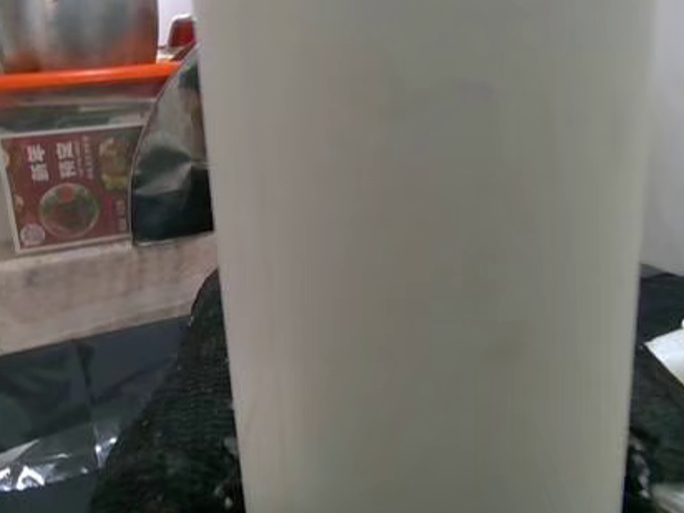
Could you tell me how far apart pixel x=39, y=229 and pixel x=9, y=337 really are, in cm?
18.0
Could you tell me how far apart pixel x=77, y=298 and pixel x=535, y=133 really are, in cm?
114.5
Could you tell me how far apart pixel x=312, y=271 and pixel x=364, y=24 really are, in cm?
2.1
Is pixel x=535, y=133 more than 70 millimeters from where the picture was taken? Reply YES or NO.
NO
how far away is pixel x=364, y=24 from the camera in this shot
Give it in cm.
5.1
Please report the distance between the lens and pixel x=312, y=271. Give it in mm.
58
